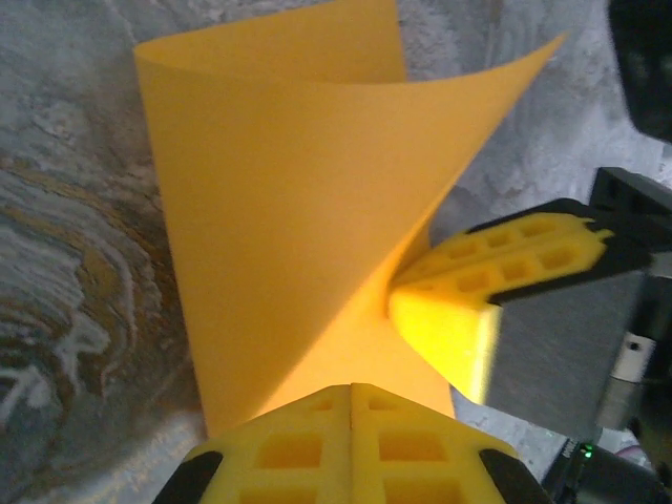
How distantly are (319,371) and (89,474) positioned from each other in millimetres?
60

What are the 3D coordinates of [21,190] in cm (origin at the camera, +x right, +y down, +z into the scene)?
(-5.1, -1.0, 6.5)

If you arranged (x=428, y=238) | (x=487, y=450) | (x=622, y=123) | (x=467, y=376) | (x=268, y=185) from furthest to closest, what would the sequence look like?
(x=622, y=123) → (x=428, y=238) → (x=467, y=376) → (x=268, y=185) → (x=487, y=450)

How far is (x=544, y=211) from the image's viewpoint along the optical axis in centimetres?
13.6

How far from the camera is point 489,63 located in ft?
0.513

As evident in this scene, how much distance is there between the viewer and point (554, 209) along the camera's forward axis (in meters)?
0.135

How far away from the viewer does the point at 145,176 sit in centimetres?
7.8

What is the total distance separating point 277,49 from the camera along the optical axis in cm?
9.1

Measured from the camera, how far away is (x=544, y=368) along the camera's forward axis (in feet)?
0.368

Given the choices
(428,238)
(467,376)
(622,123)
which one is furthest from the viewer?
(622,123)

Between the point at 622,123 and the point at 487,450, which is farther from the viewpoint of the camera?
the point at 622,123

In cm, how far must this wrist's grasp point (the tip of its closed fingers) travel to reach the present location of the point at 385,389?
5.8

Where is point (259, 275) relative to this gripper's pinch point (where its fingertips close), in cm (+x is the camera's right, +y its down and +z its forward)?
(-2.1, -2.9, 0.6)

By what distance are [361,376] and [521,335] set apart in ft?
0.173

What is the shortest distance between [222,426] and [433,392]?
10.1cm

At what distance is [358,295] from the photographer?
0.127m

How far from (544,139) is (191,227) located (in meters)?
0.190

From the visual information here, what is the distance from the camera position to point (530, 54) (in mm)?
178

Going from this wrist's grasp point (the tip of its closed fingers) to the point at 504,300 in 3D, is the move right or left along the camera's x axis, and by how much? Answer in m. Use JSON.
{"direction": "right", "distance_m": 0.040}

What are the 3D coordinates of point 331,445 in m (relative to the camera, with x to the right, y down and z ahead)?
(-0.002, 0.031, 0.065)

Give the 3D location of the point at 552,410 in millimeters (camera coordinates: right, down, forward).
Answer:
(62, 46, 119)

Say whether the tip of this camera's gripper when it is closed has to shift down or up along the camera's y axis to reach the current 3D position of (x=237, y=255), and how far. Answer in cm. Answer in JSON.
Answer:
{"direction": "up", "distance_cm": 3.4}

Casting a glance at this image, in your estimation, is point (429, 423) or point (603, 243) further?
point (603, 243)

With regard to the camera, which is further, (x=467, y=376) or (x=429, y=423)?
(x=467, y=376)

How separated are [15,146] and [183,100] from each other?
2.8 cm

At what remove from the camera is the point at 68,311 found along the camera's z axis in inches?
2.87

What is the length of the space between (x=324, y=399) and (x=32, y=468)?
5.4 cm
